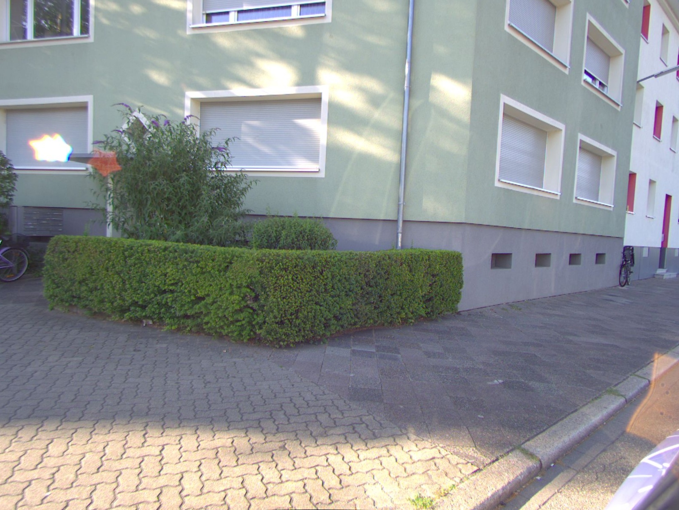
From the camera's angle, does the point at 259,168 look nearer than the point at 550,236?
Yes

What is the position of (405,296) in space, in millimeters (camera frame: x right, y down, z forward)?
(1021, 612, 6632)

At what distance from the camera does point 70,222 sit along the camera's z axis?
31.6 feet

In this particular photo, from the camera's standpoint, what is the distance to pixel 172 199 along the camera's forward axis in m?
6.01

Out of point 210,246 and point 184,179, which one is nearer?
point 210,246

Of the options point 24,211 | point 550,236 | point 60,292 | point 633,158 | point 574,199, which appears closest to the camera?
point 60,292

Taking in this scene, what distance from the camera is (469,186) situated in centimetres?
771

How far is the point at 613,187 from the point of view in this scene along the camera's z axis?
518 inches

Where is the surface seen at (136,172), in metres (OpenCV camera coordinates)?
(-2.93, -1.14, 5.91)

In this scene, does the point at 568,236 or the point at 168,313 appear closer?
the point at 168,313

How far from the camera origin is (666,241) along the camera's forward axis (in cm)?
1981

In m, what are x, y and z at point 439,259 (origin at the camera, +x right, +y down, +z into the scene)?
(1.61, 0.07, 6.96)

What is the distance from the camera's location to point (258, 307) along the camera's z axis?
4857mm

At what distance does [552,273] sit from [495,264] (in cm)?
230

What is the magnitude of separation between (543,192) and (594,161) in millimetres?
4231

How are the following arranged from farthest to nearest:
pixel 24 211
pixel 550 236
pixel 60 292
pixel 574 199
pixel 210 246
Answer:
pixel 574 199
pixel 550 236
pixel 24 211
pixel 60 292
pixel 210 246

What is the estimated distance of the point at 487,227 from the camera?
8.34 meters

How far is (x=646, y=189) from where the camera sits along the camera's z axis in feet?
53.6

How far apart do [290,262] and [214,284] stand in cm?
92

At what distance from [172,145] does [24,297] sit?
3362mm

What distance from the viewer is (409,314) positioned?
6.51 meters

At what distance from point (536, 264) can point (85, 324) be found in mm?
9048

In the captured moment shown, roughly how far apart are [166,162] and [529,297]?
8096 mm
